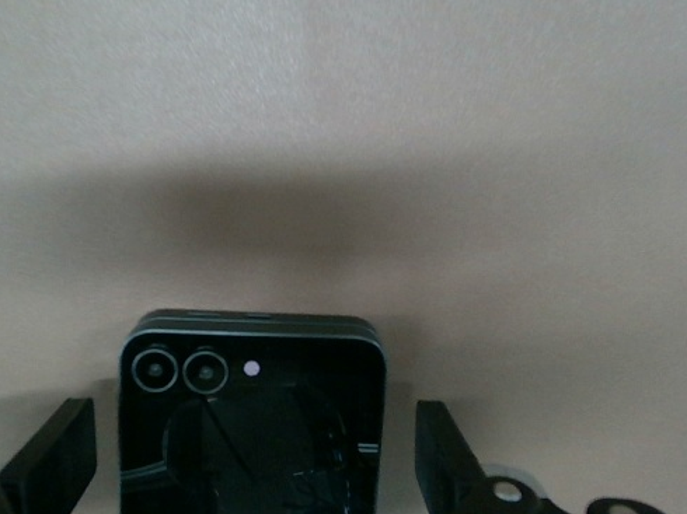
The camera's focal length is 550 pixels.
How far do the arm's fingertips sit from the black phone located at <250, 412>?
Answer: About 0.026 m.
